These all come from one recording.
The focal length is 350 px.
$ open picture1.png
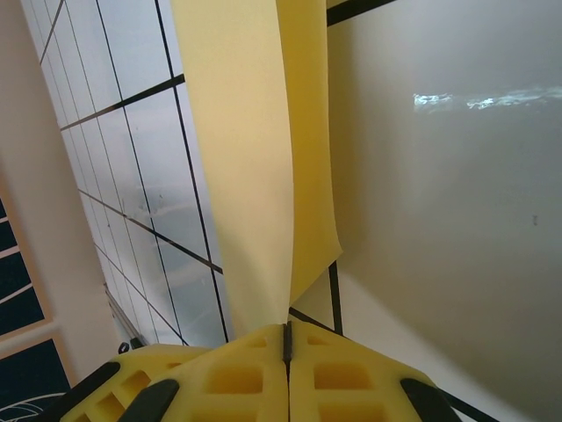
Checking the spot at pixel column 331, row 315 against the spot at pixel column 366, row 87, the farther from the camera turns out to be the spot at pixel column 331, row 315.
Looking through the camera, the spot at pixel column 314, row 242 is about 10.9 centimeters away.
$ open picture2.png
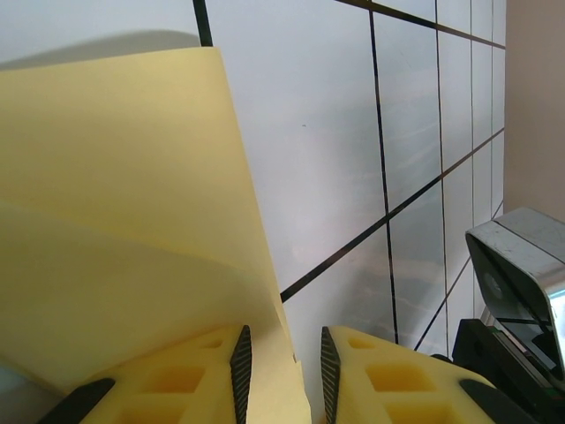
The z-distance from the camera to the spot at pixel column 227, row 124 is 9.5 centimeters.
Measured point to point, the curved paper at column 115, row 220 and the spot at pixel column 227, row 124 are 4.0 centimeters apart.
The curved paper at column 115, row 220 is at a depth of 7.3 centimeters.
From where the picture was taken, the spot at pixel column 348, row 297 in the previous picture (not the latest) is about 11.3 centimeters away.
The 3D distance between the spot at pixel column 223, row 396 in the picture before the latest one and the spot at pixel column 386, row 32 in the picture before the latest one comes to 8.2 centimeters.
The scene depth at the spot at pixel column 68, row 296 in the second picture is 6.7 centimeters.
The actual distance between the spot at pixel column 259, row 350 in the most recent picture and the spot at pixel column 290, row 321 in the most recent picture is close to 1.7 centimeters.
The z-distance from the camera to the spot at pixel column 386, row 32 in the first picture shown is 7.7 centimeters.
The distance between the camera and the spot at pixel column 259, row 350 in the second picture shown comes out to 11.0 centimeters.
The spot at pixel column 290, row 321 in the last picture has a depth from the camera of 12.2 centimeters.
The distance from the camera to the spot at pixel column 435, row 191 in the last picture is 24.4 centimeters.
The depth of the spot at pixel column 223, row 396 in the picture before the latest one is 6.1 centimeters.
